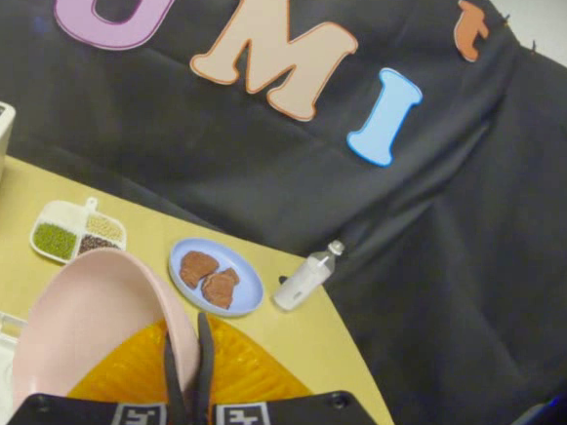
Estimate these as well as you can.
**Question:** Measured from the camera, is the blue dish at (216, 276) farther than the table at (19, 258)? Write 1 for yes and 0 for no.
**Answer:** 1

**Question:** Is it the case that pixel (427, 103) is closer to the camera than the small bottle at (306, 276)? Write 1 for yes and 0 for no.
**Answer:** 0

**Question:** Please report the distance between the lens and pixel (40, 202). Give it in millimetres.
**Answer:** approximately 443 millimetres

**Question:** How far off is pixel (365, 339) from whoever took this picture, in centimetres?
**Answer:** approximately 103.7 centimetres

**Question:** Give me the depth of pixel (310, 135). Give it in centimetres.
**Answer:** approximately 80.4 centimetres

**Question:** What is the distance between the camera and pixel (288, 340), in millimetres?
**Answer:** approximately 559 millimetres

